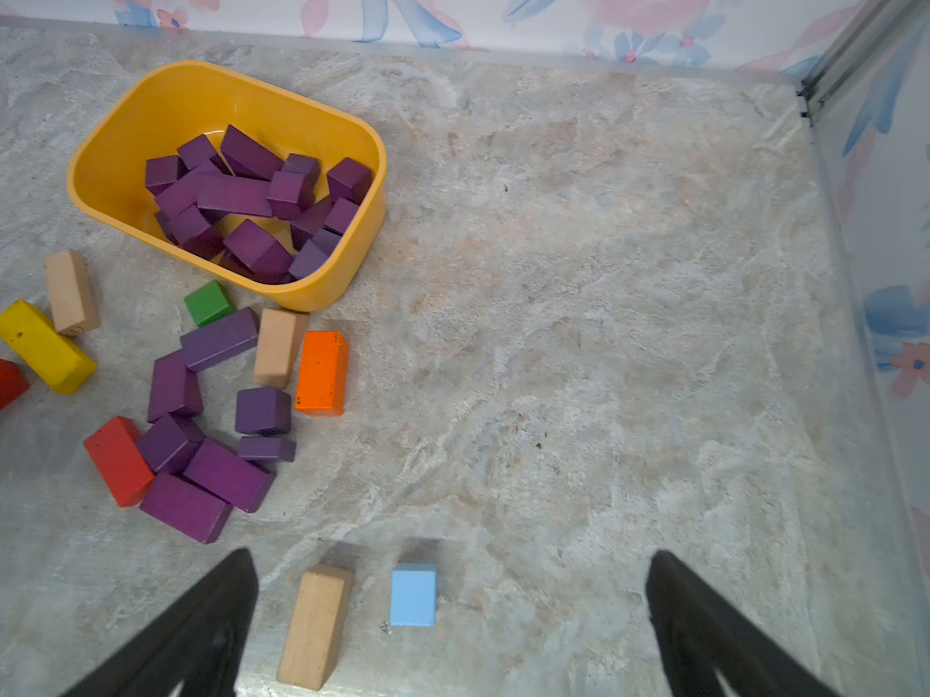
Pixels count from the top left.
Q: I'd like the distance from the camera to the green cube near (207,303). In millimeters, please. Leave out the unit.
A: 350
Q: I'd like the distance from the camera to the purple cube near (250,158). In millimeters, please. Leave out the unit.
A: 368
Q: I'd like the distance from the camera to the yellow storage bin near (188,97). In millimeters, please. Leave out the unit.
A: 376
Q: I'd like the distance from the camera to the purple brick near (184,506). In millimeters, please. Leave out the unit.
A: 299
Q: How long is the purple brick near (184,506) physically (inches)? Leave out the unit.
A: 2.4
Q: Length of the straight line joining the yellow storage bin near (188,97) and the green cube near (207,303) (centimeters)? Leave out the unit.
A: 19.3
